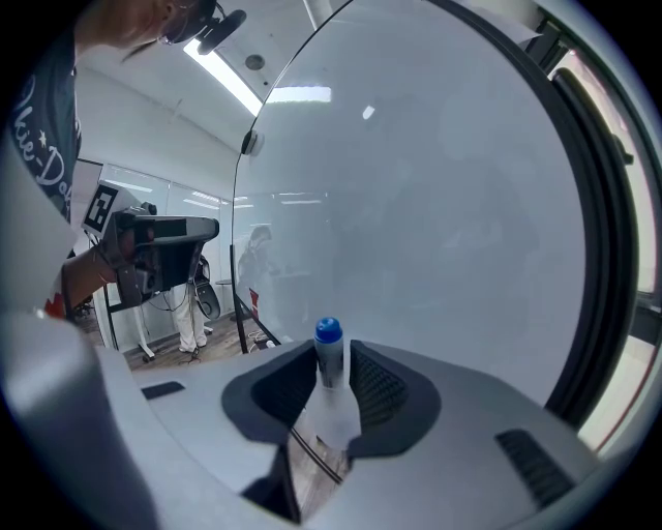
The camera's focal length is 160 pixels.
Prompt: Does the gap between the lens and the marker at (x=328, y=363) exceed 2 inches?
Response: Yep

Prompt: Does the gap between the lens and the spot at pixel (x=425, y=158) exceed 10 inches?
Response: Nope

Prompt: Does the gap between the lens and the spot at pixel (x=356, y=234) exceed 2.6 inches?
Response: Yep

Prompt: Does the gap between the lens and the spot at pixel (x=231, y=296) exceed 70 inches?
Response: Yep

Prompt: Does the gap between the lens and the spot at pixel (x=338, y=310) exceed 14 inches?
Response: Nope

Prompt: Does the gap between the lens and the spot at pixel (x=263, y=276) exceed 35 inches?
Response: Nope

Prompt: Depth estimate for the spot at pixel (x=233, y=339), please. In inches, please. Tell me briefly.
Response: 77.2 inches or so.

